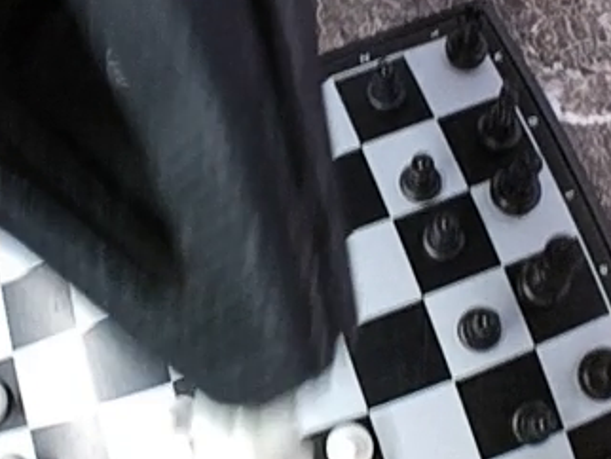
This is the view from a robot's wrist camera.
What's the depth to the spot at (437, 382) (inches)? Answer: 8.7
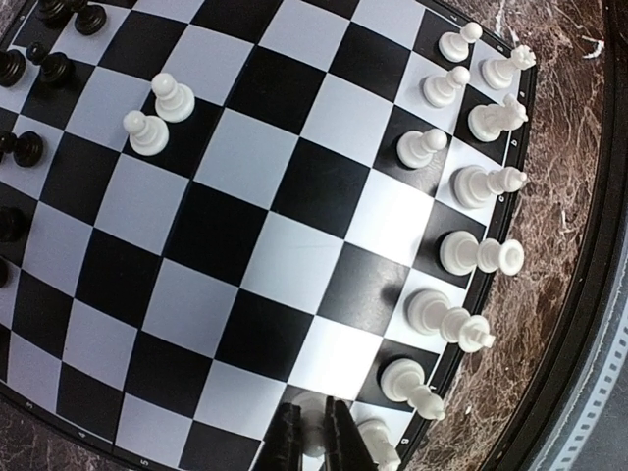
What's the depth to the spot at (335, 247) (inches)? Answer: 5.2
